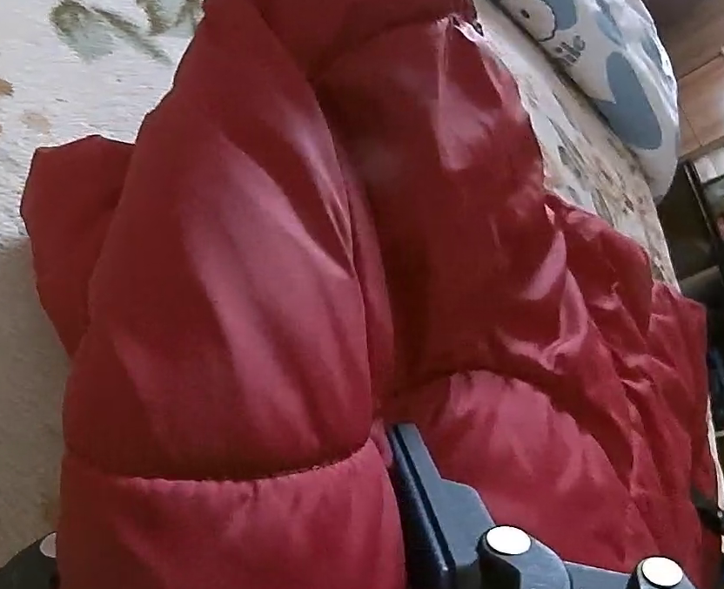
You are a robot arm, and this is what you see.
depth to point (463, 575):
7.5 cm.
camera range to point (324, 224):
9.8 cm.
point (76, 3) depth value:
23.2 cm.
